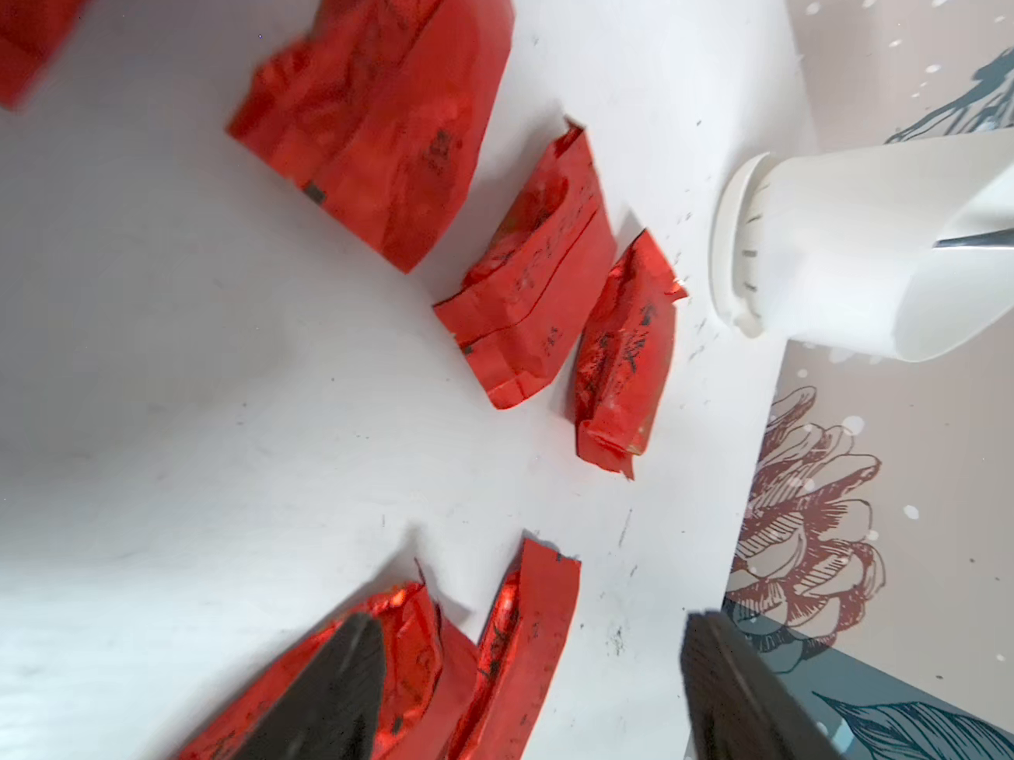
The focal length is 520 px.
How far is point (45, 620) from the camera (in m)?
0.106
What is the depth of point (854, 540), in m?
0.484
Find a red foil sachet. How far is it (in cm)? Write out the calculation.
Location: (367, 108)
Edge pixels: (315, 21), (488, 117)
Apparent span = sqrt((488 - 315)^2 + (117 - 21)^2) = 198 px
True span ≈ 4.7 cm
Distance = focal length * true span / apparent span = 520 * 4.7 / 198 = 12.3 cm
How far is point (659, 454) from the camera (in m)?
0.319
